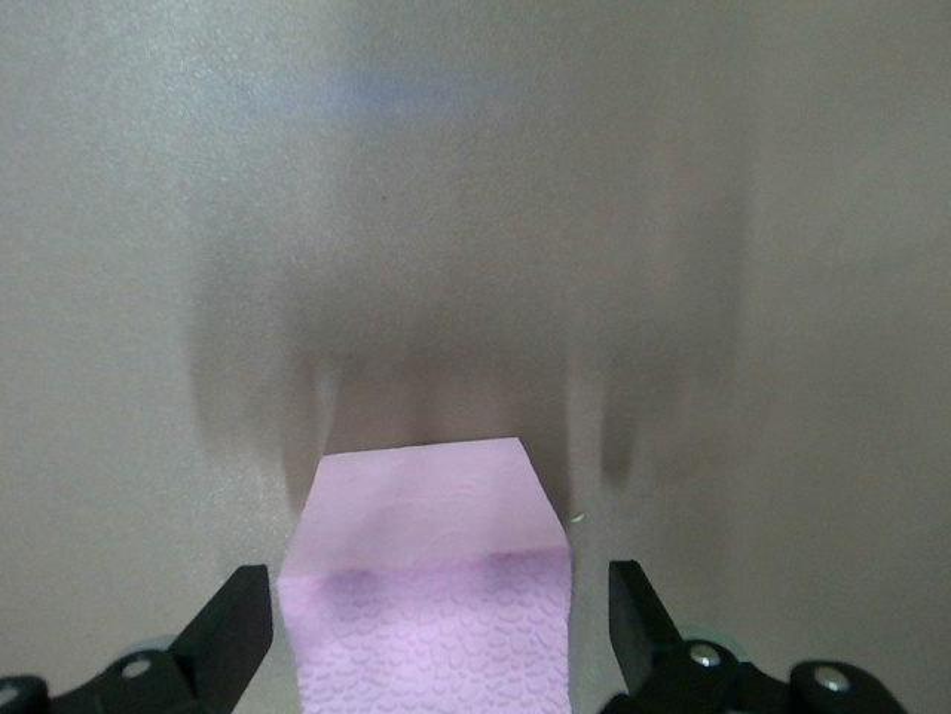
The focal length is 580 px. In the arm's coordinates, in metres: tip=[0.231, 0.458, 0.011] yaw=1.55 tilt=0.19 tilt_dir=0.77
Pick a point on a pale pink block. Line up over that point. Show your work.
Pale pink block: at (424, 583)
Going straight down, the gripper lands at: (441, 568)
Gap right in the image ≈ -0.007 m
Gap up in the image ≈ 0.027 m (as if seen from straight overhead; perspective puts the point's pixel below the landing spot)
Image right, in the arm's axes = (cos(yaw), sin(yaw)) = (cos(1.55), sin(1.55)) = (0.021, 1.000)
Image up, in the arm's axes = (-sin(yaw), cos(yaw)) = (-1.000, 0.021)
Move = gap right × image right + gap up × image up = -0.007 × (0.021, 1.000) + 0.027 × (-1.000, 0.021) = (-0.027, -0.006) m
New position = tip + move = (0.231, 0.458) + (-0.027, -0.006) = (0.204, 0.452) m
Length of the move = √((-0.027)² + (-0.006)²) = 0.028 m
Lined up before the move (within 0.02 m)? 0.028 ≥ 0.02, so no
